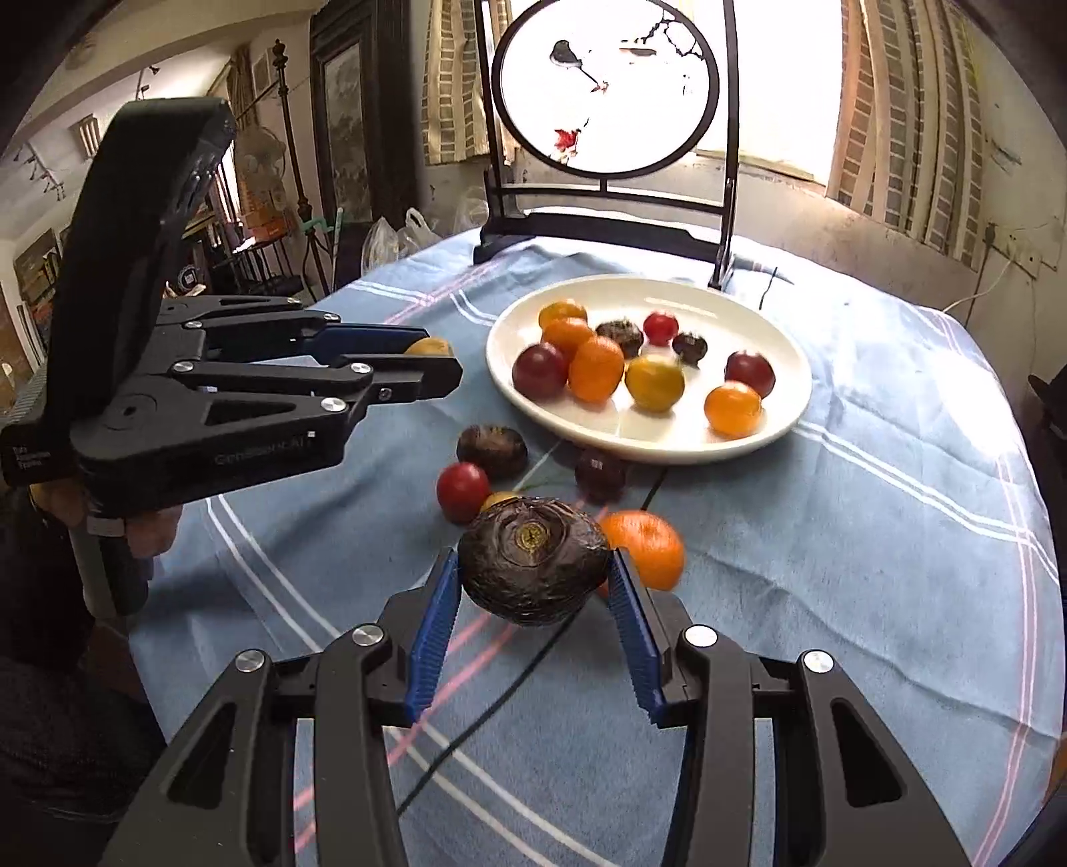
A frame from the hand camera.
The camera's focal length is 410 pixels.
If the red fruit at (463, 492) were pushed sideways until it fit snugly against the orange at (643, 546), which way would it travel in the photo, left or right?
Answer:
right
After exchanging the positions of the dark plum and the dark wrinkled fruit at (533, 567), would the camera see the dark wrinkled fruit at (533, 567) as the nearer of the two?
Answer:
no
